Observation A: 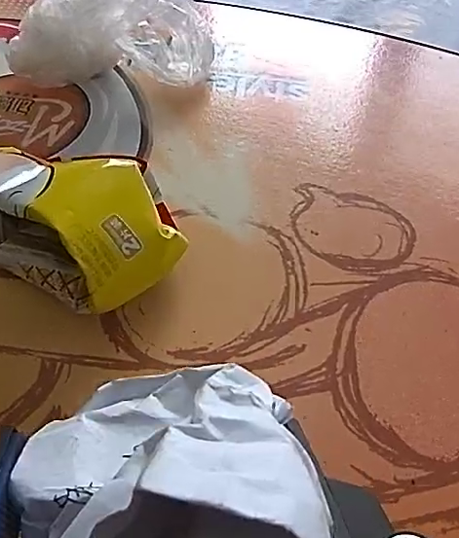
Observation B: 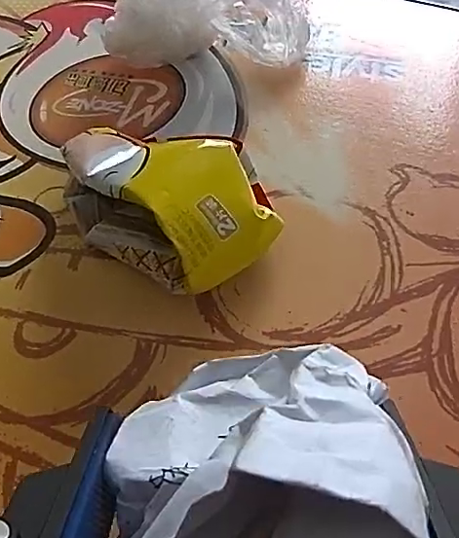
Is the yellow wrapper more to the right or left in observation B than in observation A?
right
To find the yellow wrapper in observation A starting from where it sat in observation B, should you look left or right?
left
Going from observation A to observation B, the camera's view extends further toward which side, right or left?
left
